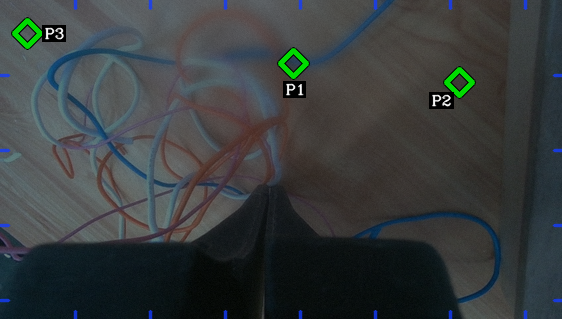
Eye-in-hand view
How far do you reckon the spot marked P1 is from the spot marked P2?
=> 2.6 inches
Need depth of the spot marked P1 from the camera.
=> 4.9 inches
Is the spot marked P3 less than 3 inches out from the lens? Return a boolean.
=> false
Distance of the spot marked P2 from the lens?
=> 4.2 inches
